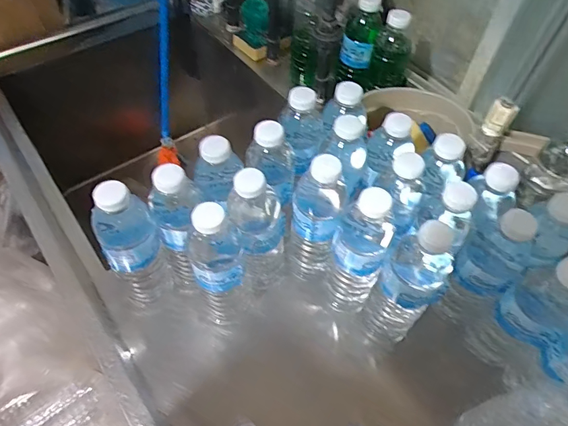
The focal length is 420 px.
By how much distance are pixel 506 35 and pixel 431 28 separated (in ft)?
0.660

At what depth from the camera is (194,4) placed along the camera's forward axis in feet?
3.180

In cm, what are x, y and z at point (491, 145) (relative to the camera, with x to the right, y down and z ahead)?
(26.3, -8.6, 53.2)

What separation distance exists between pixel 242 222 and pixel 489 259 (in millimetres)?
267

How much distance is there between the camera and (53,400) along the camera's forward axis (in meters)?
0.884

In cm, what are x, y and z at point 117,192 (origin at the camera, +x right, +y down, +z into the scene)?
(-16.4, -2.0, 41.1)

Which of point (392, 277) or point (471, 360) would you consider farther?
point (471, 360)

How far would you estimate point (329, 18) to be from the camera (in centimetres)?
66.6

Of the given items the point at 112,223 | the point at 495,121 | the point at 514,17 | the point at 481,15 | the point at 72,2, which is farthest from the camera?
the point at 72,2

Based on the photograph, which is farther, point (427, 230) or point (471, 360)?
point (471, 360)

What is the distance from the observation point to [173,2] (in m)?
0.950

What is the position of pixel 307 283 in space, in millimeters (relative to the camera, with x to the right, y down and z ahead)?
(32, 97, 573)

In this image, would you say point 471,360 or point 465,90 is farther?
point 465,90

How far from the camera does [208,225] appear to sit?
397 mm

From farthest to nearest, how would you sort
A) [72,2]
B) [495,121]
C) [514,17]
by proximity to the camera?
[72,2] → [514,17] → [495,121]

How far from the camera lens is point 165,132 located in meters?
1.148

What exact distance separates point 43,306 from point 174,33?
0.661m

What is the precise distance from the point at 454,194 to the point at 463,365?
26.3cm

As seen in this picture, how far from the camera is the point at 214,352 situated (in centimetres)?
53.6

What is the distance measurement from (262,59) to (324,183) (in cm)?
52.5

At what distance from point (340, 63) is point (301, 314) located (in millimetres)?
430

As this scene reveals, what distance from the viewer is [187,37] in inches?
40.10

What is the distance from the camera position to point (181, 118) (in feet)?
3.797
